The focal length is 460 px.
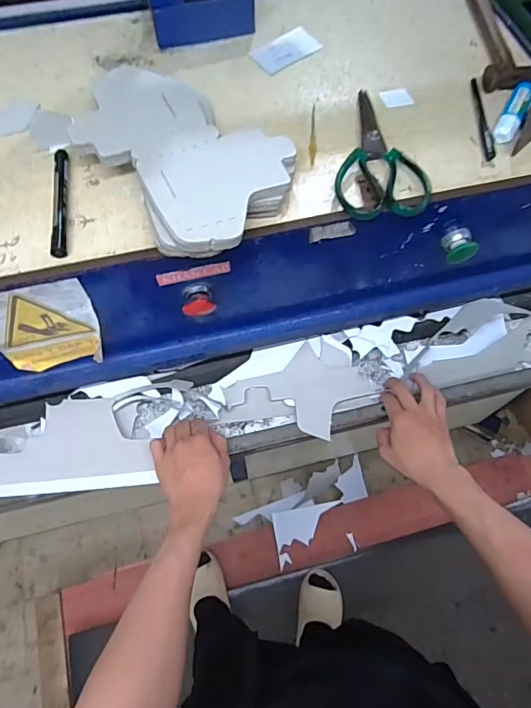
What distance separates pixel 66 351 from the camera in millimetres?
593

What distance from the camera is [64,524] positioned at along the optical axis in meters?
1.522

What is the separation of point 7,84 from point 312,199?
422 millimetres

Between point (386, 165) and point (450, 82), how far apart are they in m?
0.172

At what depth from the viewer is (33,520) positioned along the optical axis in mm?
1501

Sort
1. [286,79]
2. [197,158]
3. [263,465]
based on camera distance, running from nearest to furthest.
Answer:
[197,158], [286,79], [263,465]

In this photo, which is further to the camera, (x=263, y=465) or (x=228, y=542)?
(x=263, y=465)

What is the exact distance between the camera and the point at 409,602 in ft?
4.551

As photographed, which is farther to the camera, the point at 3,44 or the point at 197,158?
the point at 3,44

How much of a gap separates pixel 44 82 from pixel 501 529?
0.750m

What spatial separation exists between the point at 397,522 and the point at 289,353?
971mm

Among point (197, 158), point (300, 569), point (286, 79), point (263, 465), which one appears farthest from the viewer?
point (263, 465)

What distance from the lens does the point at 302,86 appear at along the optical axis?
1.926ft

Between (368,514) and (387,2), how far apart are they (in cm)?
128.5

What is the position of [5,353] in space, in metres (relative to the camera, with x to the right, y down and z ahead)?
(-0.313, 0.000, 0.555)

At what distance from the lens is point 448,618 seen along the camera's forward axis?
1.321m

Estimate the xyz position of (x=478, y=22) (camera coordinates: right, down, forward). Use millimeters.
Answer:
(294, -457, 636)

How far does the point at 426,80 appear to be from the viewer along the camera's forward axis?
1.923ft

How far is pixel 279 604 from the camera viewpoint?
51.80 inches

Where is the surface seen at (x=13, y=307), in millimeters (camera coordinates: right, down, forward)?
(-266, -49, 487)

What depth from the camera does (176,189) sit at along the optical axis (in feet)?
1.497

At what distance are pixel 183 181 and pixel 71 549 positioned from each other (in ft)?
4.746
